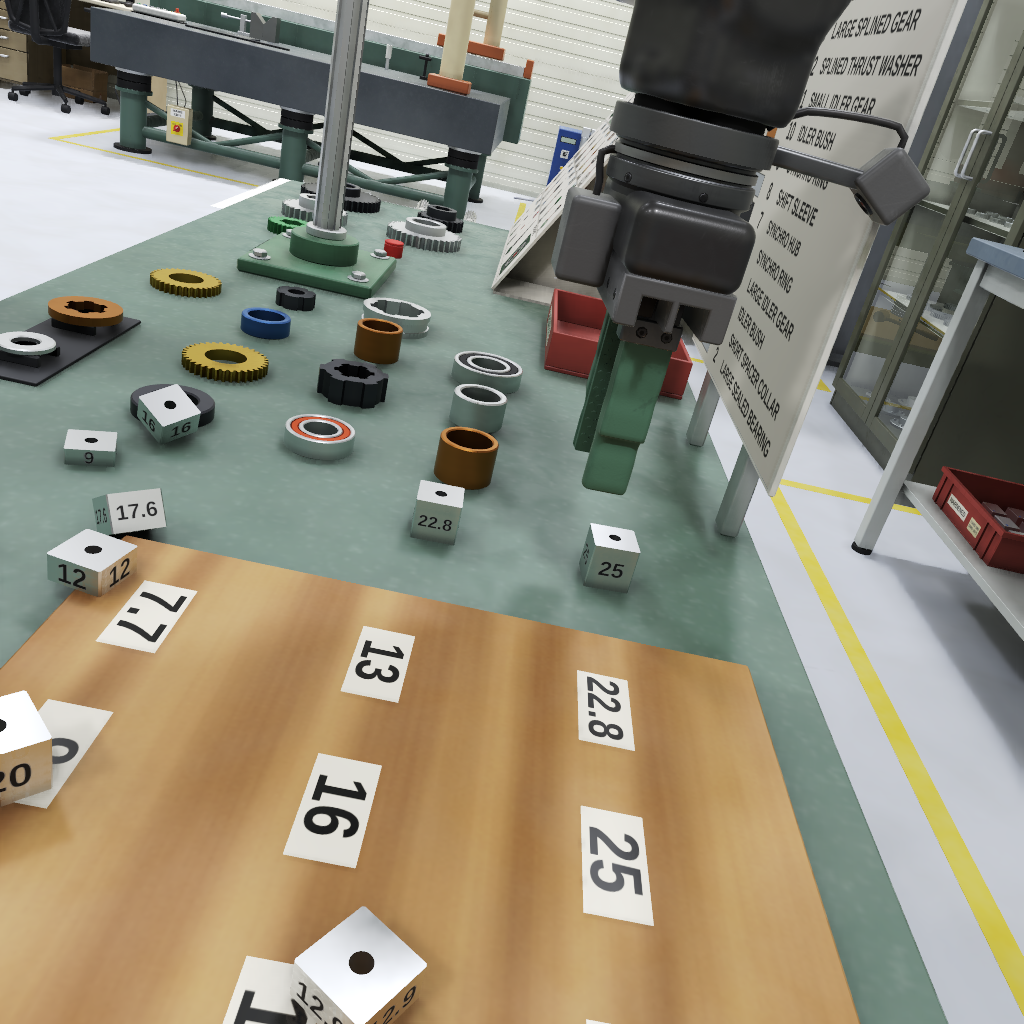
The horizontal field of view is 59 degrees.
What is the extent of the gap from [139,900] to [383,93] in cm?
553.4

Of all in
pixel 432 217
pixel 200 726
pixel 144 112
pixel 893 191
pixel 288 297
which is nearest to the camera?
pixel 200 726

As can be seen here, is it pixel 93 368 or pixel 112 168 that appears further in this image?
pixel 112 168

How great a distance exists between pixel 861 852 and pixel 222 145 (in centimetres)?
594.6

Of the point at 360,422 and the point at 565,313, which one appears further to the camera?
the point at 565,313

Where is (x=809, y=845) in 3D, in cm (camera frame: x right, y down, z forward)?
(11.1, 12.5, 33.5)

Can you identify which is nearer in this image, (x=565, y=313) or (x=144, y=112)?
(x=565, y=313)

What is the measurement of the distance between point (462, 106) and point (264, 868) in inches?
215.04

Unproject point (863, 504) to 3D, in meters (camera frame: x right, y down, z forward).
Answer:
(1.105, -0.024, 2.816)

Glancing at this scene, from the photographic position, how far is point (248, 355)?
63.9cm

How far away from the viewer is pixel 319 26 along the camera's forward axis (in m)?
6.139

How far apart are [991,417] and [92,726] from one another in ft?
9.985

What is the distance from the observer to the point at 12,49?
6.922m

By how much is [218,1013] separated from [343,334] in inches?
23.67

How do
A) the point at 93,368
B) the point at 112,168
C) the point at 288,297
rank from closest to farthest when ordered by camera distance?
the point at 93,368, the point at 288,297, the point at 112,168

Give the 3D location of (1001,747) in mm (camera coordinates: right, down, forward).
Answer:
(975, 469, 1785)

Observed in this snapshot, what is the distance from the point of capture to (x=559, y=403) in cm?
71.5

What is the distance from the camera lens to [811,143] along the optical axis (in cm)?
52.7

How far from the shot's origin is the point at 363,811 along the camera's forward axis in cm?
28.7

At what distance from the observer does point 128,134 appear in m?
5.402

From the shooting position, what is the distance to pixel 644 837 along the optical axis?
0.304m

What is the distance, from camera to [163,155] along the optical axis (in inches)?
219.13

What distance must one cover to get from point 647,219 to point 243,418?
0.318 m
